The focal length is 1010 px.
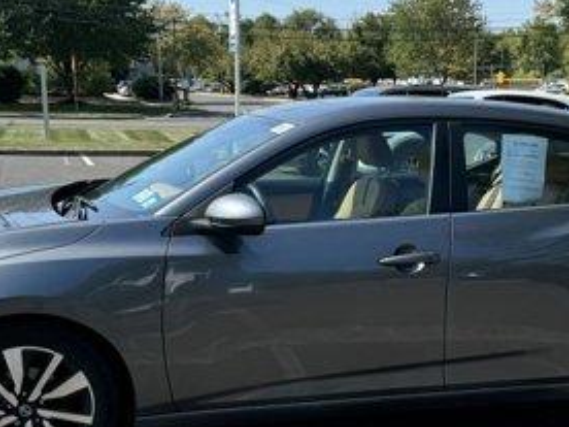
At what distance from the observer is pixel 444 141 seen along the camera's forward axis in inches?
173

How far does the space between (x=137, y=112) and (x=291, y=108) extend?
56.1 m

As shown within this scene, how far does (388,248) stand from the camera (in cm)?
416

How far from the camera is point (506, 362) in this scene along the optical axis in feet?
14.3

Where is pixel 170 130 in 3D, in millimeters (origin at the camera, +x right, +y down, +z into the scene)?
(-3982, -2855, 35205)

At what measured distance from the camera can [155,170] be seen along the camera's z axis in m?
4.80

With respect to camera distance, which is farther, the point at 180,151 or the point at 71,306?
the point at 180,151

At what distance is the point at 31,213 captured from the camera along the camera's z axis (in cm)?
442

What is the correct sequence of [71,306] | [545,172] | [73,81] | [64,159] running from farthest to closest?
[73,81]
[64,159]
[545,172]
[71,306]

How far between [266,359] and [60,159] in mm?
18905

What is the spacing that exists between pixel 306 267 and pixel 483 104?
1.26m

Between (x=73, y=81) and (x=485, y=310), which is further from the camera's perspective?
(x=73, y=81)

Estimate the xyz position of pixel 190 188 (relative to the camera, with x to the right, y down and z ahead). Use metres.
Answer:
(-0.39, -0.10, 4.16)

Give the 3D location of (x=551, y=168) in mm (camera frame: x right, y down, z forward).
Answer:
(1205, -203, 4543)

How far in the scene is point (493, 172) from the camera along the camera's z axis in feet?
14.6

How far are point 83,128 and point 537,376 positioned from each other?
31781mm

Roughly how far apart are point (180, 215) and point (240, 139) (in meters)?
0.69

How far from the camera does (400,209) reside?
14.1ft

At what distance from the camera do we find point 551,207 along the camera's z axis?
176 inches

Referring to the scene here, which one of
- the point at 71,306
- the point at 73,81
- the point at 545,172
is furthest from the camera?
the point at 73,81

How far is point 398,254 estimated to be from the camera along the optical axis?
417 centimetres

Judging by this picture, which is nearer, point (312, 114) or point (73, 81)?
point (312, 114)

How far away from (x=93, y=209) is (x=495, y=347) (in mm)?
1839
